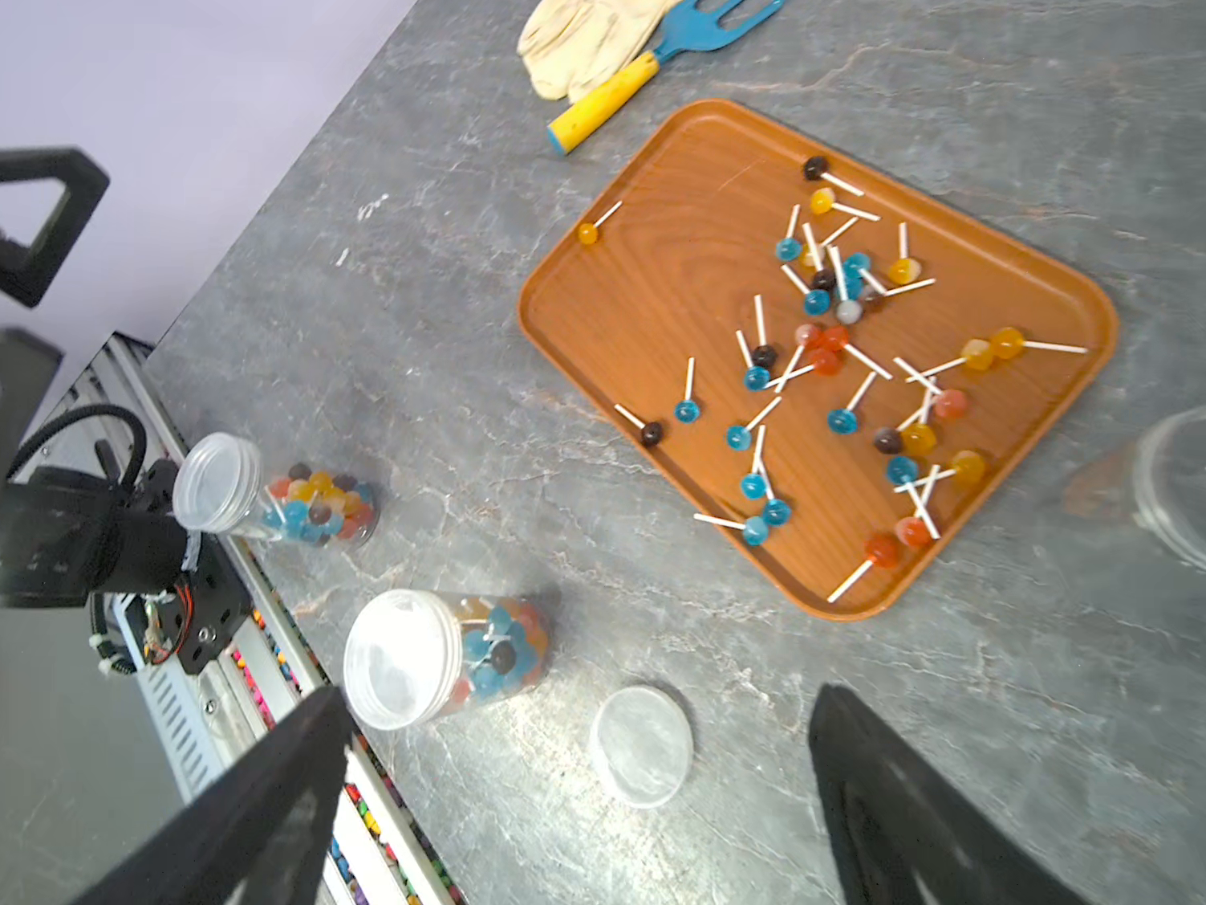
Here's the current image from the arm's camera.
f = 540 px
[request] Cutting a taut straight cable from the camera to each object, which object, the plastic jar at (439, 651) or the cream glove, gets the longer cable?
(A) the cream glove
(B) the plastic jar
[reply] A
[request] If you crop this photo from the bottom edge upward, is the cream glove the last of the two to be cut away, compared with the plastic jar?
(A) no
(B) yes
[reply] B
